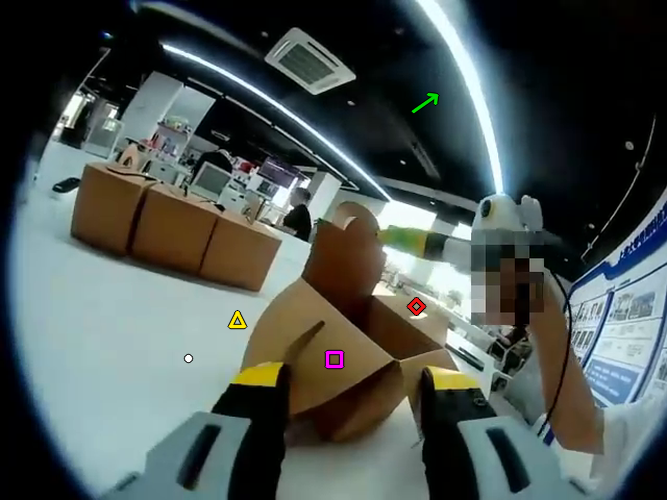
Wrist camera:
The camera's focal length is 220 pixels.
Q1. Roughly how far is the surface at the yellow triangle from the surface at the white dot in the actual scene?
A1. 8.9 centimetres.

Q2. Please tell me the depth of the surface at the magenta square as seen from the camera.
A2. 11.0 centimetres.

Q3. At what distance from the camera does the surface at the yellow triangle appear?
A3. 20.3 centimetres.

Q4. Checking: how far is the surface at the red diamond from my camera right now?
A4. 24.7 centimetres.

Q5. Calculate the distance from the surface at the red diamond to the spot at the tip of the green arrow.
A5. 257.4 centimetres.

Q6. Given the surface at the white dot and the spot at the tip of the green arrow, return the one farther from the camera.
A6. The spot at the tip of the green arrow.

